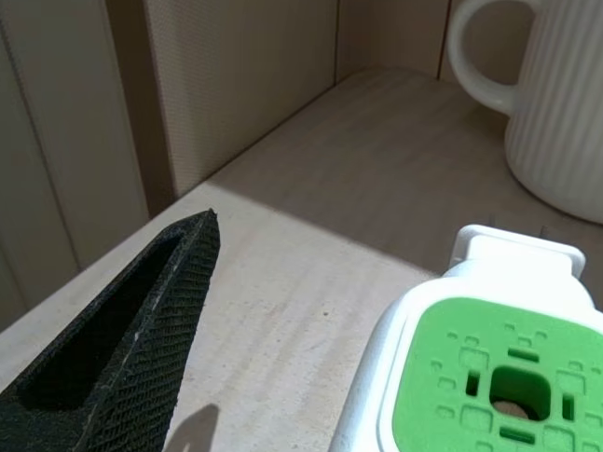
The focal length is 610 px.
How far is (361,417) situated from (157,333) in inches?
1.40

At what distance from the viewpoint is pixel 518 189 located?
257mm

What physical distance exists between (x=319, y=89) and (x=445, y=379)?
0.820ft

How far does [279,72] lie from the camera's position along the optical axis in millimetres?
278

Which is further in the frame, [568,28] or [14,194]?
[14,194]

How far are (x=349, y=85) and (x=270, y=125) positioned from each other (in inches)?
2.41

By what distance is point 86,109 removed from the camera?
0.55 meters

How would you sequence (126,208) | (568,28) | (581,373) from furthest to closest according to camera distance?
(126,208) → (568,28) → (581,373)

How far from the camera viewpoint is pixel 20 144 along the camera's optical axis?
2.081ft

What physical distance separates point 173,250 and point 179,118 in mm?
129

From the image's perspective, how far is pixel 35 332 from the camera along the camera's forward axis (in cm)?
19.2

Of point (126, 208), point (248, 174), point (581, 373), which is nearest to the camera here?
point (581, 373)

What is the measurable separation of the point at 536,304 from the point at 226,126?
185mm

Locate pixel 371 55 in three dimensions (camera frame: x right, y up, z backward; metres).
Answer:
(0.039, 0.094, -0.335)

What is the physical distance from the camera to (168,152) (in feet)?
0.77

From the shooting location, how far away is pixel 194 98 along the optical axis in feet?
0.77

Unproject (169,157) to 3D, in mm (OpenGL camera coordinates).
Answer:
(-48, 25, -236)

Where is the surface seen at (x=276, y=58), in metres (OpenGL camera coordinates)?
(-0.010, 0.073, -0.272)

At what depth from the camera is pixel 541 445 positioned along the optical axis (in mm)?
74

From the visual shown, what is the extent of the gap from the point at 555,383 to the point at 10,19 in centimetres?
56.0

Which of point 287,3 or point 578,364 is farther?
point 287,3

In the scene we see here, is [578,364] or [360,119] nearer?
[578,364]

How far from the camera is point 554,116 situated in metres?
0.23
